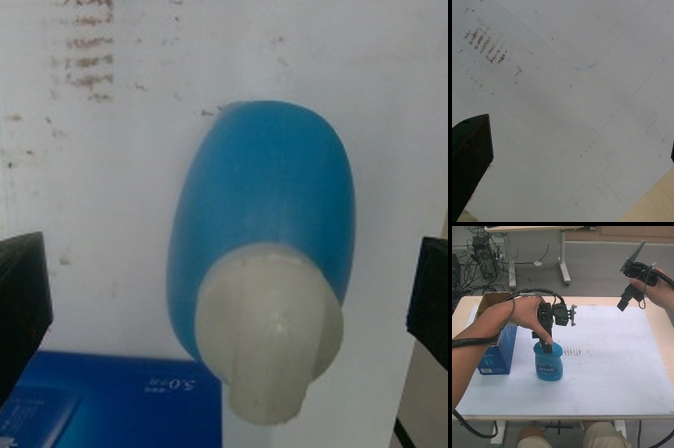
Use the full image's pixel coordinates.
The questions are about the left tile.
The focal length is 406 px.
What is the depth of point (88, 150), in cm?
26.9
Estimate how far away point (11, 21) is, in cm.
25.0
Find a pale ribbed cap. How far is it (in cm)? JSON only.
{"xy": [269, 271], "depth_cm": 8.8}
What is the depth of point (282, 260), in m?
0.09
